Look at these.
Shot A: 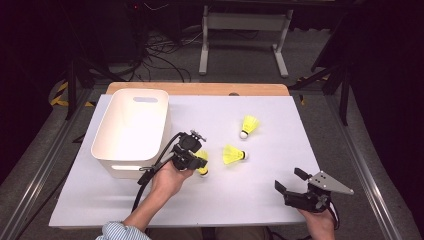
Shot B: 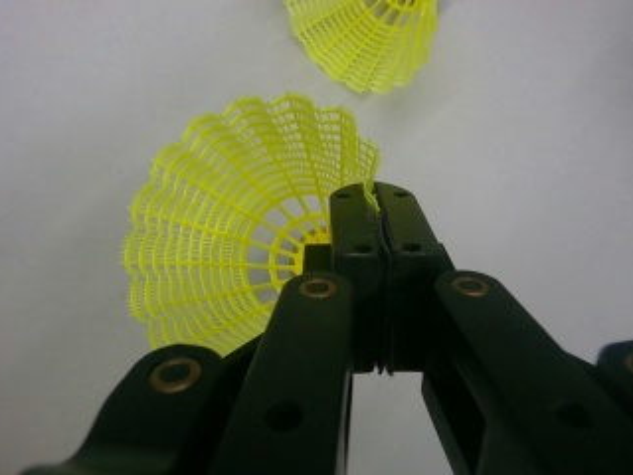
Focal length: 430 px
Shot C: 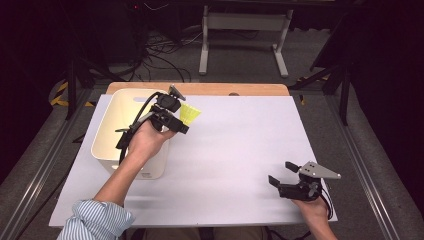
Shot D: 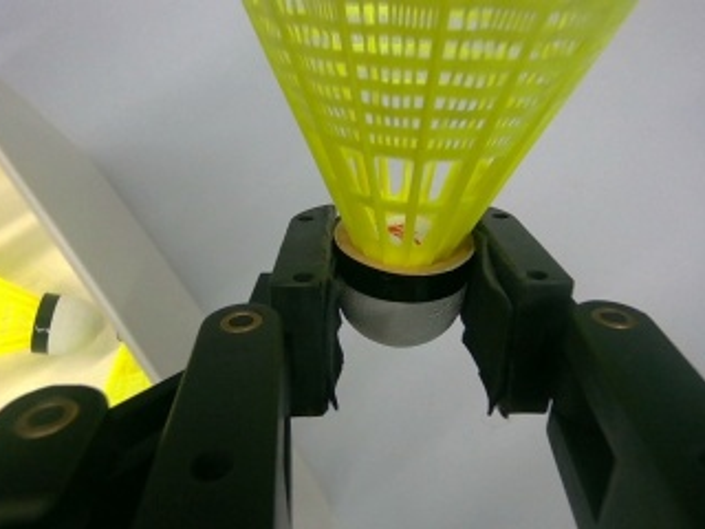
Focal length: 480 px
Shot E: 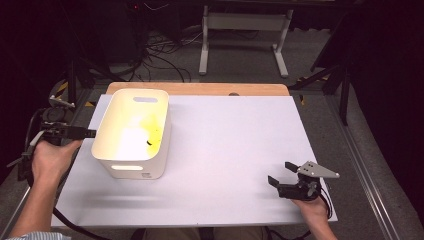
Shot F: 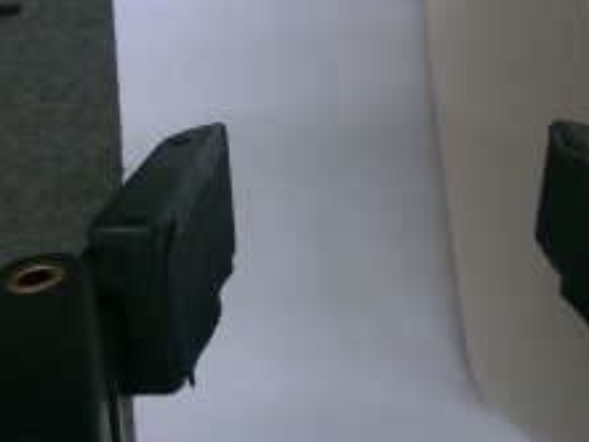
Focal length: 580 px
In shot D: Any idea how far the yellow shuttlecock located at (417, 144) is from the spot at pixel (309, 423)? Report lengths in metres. The straight-line distance between the yellow shuttlecock located at (417, 144) and the spot at pixel (309, 423) is 0.199m.
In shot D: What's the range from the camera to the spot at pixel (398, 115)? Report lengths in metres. The camera is separated from the spot at pixel (398, 115) by 0.066m.
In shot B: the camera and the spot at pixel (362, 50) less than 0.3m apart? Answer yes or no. yes
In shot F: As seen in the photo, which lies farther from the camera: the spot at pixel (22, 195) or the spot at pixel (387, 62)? When the spot at pixel (22, 195) and the spot at pixel (387, 62) are compared by camera distance, the farther is the spot at pixel (22, 195).
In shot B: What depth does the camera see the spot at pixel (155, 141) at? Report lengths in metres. The spot at pixel (155, 141) sits 0.170m from the camera.
